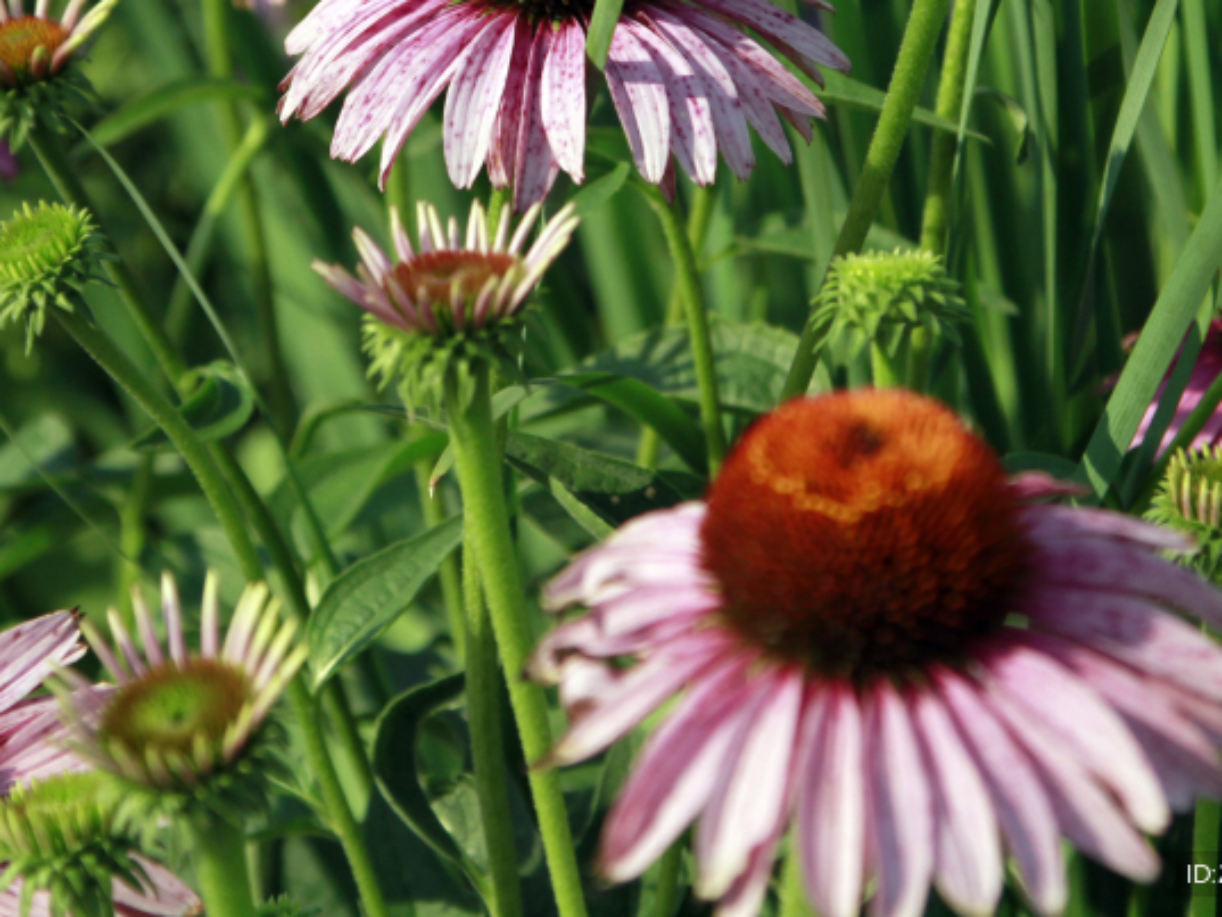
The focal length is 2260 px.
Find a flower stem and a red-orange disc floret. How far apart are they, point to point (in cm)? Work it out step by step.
Flower stem: pixel (909, 64), depth ≈ 34.0 cm
Red-orange disc floret: pixel (865, 533), depth ≈ 25.7 cm
Difference across the image ≈ 5.9 cm
Depth difference = 34.0 − 25.7 = 8.3 cm
Total distance = √(difference across the image² + depth difference²) = √(5.9² + 8.3²) = 10.2 cm
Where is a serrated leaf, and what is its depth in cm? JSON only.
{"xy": [372, 597], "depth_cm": 34.4}
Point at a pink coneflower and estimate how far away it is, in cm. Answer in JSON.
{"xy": [538, 30], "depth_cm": 35.8}
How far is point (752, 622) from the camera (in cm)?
25.9
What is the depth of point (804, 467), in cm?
26.4
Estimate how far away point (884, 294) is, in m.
0.33
